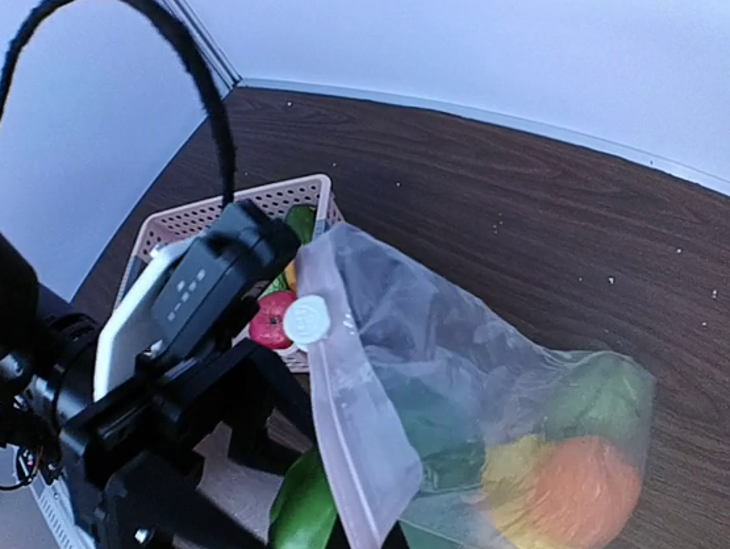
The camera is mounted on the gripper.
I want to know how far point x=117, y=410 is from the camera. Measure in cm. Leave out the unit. 14.1
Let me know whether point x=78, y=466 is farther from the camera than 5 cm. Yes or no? Yes.
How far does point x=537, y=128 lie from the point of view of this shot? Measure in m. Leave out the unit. 0.520
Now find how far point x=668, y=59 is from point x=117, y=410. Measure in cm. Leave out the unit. 51.3
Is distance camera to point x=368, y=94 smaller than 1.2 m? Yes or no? Yes.
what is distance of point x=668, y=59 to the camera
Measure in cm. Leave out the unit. 33.8
